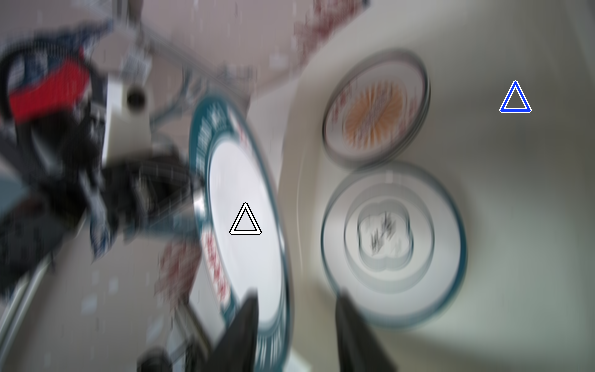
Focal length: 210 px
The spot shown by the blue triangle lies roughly 310 millimeters from the fingertips.
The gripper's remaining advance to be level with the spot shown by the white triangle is 73 millimeters.
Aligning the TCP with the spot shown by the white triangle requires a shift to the left.
